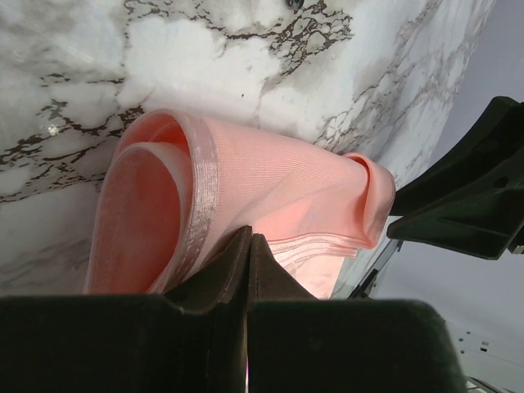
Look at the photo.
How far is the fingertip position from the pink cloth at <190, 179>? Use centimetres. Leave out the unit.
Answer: 7.1
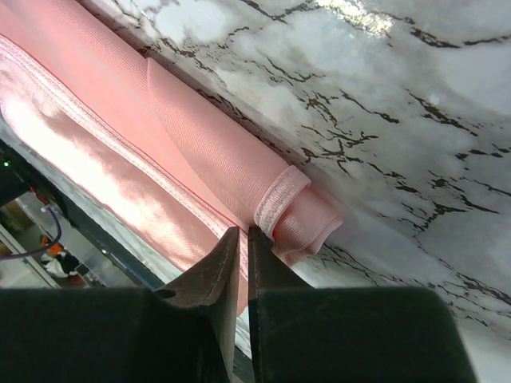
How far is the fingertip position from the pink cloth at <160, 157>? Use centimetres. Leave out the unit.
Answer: 5.5
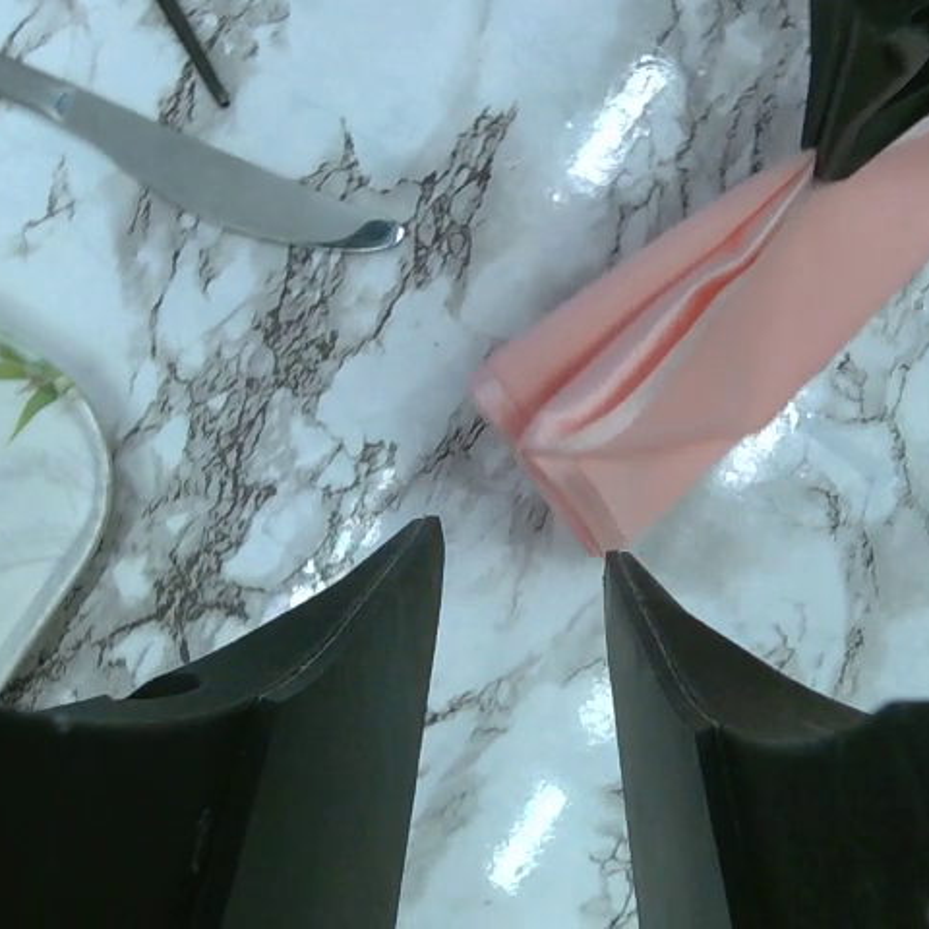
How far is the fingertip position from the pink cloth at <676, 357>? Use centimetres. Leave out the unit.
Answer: 8.9
